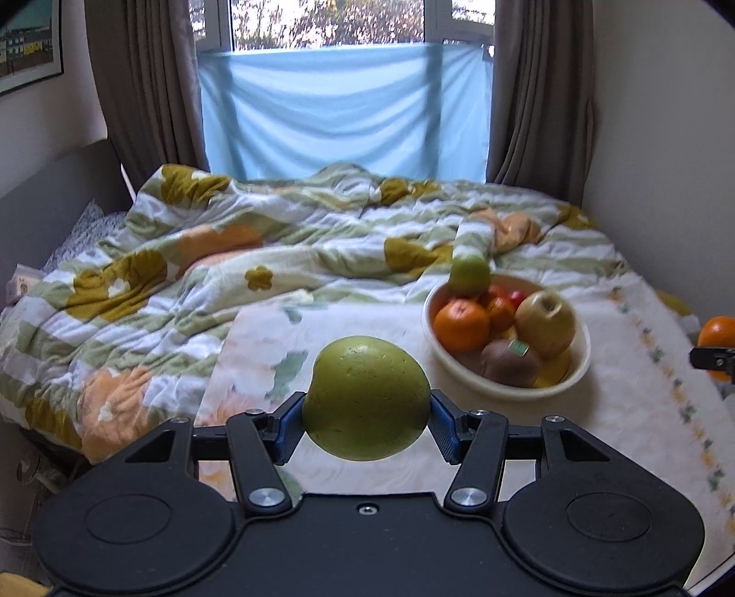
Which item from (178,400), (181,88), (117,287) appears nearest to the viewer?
(178,400)

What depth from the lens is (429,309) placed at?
36.7cm

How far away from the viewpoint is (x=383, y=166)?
1.443 m

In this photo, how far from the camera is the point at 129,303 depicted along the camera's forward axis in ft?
2.388

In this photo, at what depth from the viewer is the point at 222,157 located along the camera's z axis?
4.462 feet

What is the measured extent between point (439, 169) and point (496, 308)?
52.08 inches

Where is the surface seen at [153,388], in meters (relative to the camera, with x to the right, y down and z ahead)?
(-0.407, 0.128, 0.548)

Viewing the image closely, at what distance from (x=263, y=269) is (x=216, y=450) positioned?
698 mm

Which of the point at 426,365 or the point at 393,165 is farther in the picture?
the point at 393,165

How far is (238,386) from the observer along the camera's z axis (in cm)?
33.1

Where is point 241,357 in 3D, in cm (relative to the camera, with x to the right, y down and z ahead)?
(-14.0, 4.0, 36.2)

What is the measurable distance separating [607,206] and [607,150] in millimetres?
232

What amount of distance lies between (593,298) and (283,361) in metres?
0.448

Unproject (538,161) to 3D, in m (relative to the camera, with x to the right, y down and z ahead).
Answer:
(0.743, -0.695, 1.242)

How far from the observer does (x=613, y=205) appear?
1.005 m

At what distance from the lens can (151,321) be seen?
2.281 feet

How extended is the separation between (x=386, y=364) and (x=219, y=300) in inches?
26.38

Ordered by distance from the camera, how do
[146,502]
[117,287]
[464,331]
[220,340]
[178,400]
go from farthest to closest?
[117,287] > [220,340] > [178,400] > [464,331] > [146,502]

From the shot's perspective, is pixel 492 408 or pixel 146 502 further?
pixel 492 408

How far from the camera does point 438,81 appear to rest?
1185mm

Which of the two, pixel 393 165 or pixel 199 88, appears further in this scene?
pixel 393 165

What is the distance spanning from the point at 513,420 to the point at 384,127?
1403 millimetres

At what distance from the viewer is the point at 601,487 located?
0.055 m
